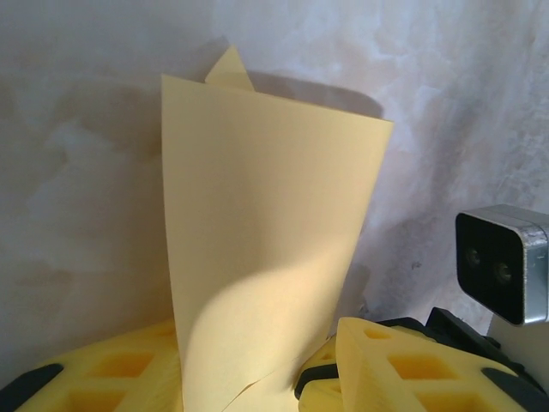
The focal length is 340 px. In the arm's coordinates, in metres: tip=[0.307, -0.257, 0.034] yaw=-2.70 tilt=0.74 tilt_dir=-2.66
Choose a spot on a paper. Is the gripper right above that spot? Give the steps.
Paper: at (266, 278)
Where the gripper would land: (252, 316)
Error right in the image ≈ 0.005 m
Error up in the image ≈ 0.012 m
Image right, in the arm's axes = (cos(yaw), sin(yaw)) = (cos(-2.70), sin(-2.70)) = (-0.904, -0.427)
Image up, in the arm's axes = (-sin(yaw), cos(yaw)) = (0.427, -0.904)
Move = error right * image right + error up * image up = 0.005 * (-0.904, -0.427) + 0.012 * (0.427, -0.904) = (0.001, -0.013) m
New position = tip + move = (0.307, -0.257) + (0.001, -0.013) = (0.308, -0.270) m
Distance to move = sqrt(0.001^2 + (-0.013)^2) = 0.013 m
Lined up (within 0.02 m)? 0.013 < 0.02, so yes
